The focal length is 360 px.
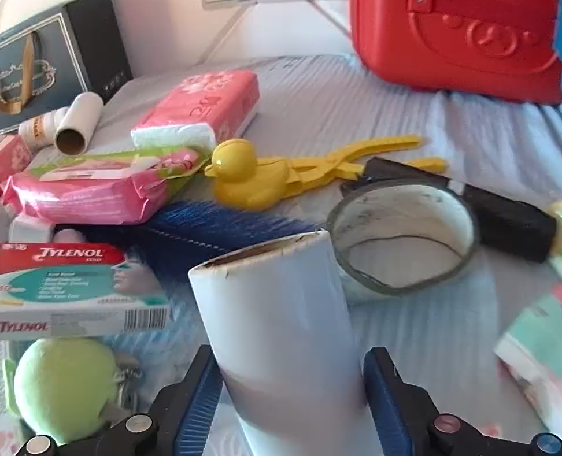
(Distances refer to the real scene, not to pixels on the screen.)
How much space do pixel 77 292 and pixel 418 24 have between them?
0.393 meters

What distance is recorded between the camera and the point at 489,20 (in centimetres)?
29.8

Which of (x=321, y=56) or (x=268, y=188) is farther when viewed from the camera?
(x=321, y=56)

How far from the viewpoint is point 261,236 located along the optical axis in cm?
22.3

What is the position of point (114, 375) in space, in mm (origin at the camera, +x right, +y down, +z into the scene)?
(-88, 75, 161)

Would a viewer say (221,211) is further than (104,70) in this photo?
No

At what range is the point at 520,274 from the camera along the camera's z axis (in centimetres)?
20.7

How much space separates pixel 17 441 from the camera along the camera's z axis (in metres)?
0.139

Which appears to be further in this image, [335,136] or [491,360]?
[335,136]

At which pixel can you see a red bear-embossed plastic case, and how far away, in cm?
(457, 0), 29.1 cm

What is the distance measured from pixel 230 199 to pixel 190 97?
13.2 centimetres

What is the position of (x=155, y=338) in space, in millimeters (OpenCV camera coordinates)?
(-79, 68, 206)

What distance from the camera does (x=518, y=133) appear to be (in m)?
0.330

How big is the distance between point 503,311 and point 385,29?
30.8 centimetres

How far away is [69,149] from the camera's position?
0.381 metres

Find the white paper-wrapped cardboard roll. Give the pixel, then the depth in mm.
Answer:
[272, 306], 89 mm

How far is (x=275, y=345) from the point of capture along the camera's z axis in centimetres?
9.0

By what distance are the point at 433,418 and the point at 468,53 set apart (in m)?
0.402

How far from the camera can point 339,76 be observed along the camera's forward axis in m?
0.447
